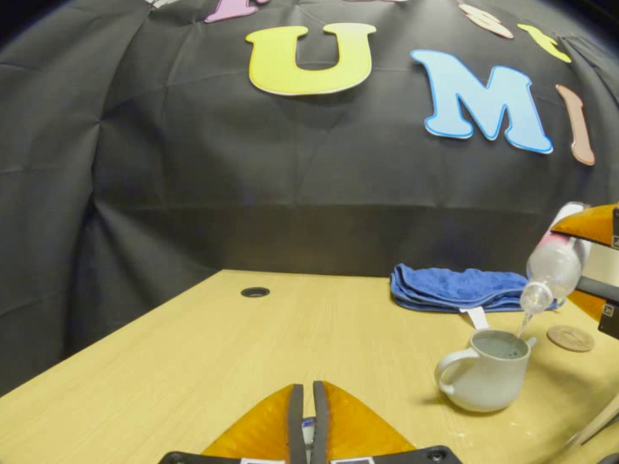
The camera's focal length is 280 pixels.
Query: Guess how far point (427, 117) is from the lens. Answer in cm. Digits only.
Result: 56.9
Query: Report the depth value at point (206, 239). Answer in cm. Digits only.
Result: 66.2
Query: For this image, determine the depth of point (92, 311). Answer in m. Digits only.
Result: 0.620
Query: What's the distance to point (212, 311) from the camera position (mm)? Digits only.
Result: 424
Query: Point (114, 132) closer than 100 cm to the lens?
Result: yep
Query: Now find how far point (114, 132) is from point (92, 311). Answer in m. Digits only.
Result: 0.621
